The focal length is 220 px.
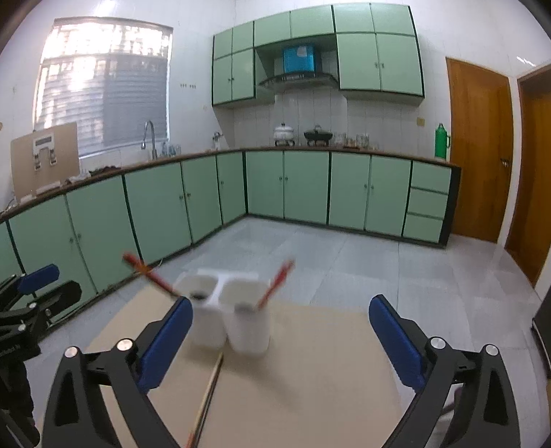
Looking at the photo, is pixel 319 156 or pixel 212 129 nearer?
pixel 319 156

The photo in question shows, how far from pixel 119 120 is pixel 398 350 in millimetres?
2214

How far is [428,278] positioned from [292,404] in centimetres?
146.4

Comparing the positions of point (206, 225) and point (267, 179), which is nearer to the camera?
point (206, 225)

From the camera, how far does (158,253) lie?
1514 mm

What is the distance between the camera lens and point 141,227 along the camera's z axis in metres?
1.356

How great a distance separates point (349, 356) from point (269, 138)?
8.887 ft

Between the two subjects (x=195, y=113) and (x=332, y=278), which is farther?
(x=195, y=113)

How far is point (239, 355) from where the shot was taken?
1.066 feet

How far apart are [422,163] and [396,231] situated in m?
0.657

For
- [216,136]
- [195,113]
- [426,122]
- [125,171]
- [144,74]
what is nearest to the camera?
[125,171]

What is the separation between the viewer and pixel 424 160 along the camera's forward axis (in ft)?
4.844

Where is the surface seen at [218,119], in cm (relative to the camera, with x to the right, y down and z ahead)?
(-72.9, -134.2, 256.9)

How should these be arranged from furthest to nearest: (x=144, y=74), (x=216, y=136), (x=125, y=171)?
(x=216, y=136) → (x=144, y=74) → (x=125, y=171)

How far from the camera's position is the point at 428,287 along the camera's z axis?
1163 millimetres

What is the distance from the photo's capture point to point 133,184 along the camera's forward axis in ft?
4.103

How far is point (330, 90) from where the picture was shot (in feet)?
6.975

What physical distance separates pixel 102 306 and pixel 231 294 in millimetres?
1328

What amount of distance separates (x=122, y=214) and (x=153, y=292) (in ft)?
3.400

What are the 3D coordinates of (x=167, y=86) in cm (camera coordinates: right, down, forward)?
(-112.5, -143.7, 178.7)

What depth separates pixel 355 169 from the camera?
1814 millimetres

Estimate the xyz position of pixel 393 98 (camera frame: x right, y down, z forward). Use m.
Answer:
(1.107, -1.217, 1.649)

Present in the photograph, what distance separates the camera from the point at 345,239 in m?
1.903
